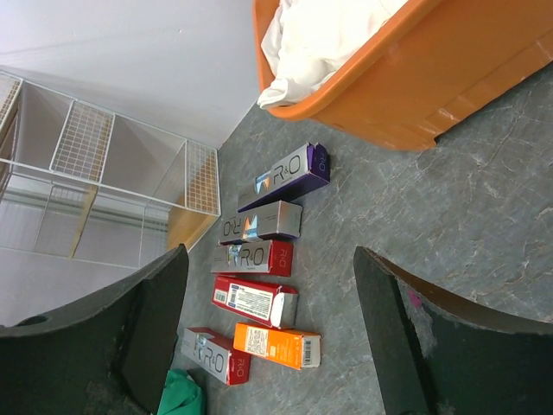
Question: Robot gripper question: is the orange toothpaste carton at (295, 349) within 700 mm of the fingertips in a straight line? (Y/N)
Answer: Y

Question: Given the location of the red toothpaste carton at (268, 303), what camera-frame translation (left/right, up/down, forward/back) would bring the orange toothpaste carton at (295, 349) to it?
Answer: Left 33 mm, up 40 mm and forward 56 mm

